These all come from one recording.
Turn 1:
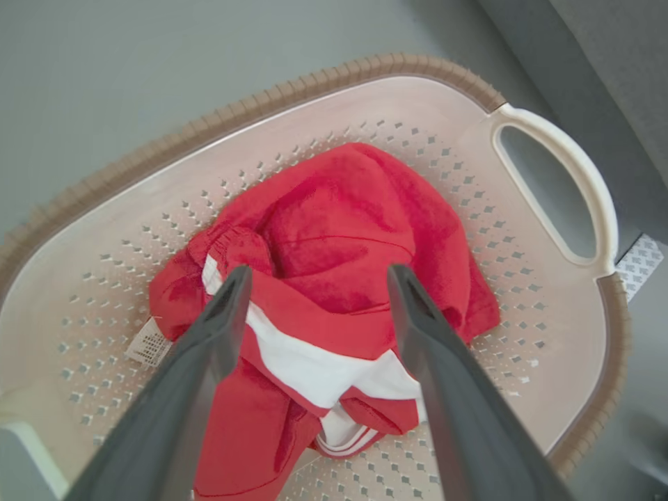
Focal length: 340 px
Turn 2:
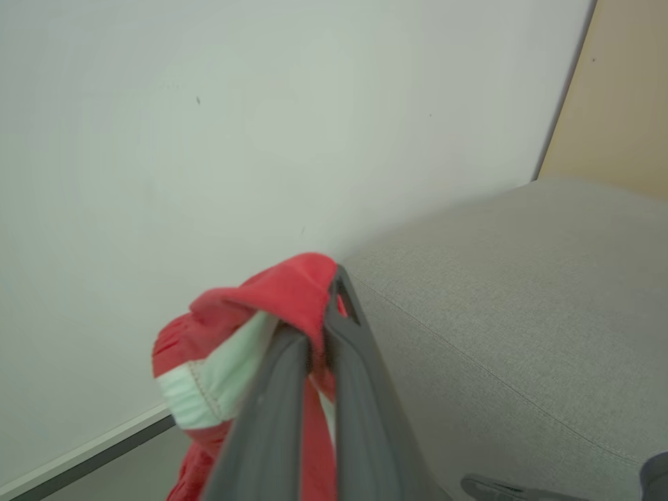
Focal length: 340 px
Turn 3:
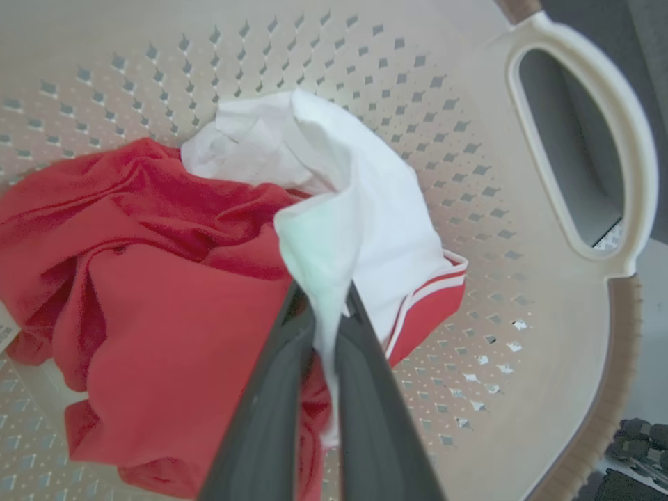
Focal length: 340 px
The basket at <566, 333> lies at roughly 15.7 cm from the camera.
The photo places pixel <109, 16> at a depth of 10.4 cm.
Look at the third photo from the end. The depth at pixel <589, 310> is 20.3 cm.
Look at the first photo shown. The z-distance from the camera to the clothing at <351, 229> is 19.7 cm.
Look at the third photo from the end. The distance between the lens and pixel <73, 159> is 27.0 cm.
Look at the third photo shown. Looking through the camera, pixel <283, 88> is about 17.5 cm away.
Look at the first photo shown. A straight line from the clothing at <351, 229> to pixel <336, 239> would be 1.1 cm long.
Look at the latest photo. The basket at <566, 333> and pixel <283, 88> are 18.1 cm apart.
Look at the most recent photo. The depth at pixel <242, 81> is 16.4 cm.
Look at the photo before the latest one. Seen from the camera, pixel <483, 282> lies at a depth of 57.3 cm.
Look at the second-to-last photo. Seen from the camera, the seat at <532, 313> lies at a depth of 51.4 cm.
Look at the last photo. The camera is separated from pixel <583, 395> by 14.5 cm.
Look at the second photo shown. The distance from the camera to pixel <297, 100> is 57.7 cm.
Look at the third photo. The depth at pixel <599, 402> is 14.1 cm.
